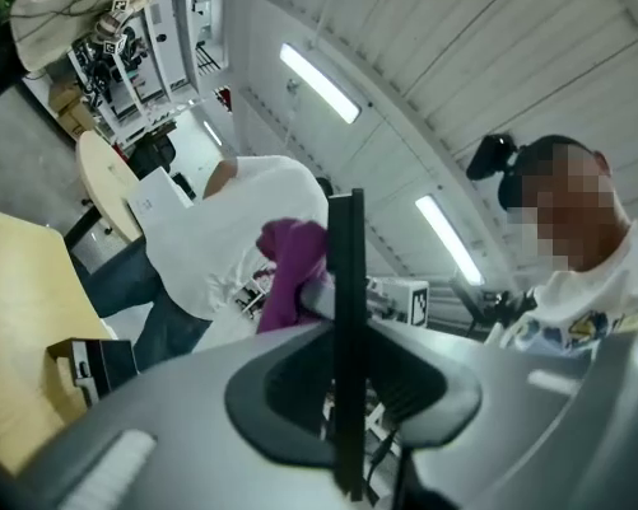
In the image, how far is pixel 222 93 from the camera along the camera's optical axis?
4.27 metres

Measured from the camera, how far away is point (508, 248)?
1.47 m

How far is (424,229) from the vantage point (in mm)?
2291

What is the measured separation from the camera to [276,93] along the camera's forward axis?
2431 mm

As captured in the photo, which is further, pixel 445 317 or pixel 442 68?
pixel 445 317

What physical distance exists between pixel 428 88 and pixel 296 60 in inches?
52.51

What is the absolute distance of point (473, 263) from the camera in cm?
160.6

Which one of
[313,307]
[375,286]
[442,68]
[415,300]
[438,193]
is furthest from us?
[438,193]

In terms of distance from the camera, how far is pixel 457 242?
1.58 m

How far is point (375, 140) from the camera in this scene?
73.73 inches

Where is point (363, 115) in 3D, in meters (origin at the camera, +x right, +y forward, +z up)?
(0.455, 1.719, 1.518)

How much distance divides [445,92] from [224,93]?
19.998 ft

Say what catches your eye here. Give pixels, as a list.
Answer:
- dark box (93, 364)

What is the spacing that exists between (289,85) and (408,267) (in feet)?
10.74

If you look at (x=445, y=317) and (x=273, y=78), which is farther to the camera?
(x=445, y=317)

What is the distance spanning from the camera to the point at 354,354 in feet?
0.33

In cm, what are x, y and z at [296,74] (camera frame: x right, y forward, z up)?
(-38.1, 191.3, 236.8)

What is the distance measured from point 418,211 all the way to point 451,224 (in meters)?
0.66
